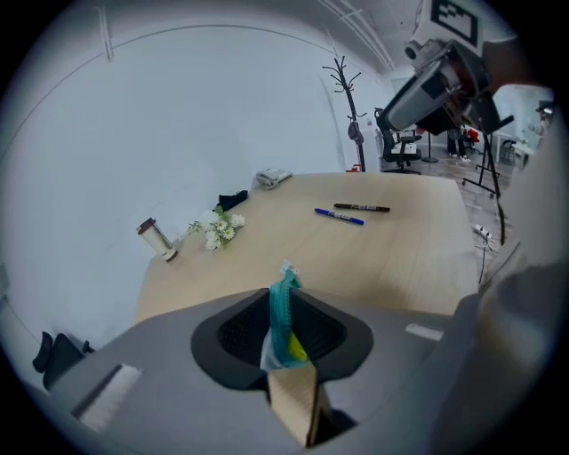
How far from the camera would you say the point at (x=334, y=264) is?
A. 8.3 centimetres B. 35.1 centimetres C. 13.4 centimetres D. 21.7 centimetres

D

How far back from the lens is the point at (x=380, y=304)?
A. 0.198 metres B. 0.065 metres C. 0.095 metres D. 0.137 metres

D

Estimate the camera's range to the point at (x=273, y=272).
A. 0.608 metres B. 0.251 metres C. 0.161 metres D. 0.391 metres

B

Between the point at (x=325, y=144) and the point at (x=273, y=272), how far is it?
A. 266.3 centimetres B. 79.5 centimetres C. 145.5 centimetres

C

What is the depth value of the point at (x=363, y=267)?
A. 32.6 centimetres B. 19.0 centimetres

B

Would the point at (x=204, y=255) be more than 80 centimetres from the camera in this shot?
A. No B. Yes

A

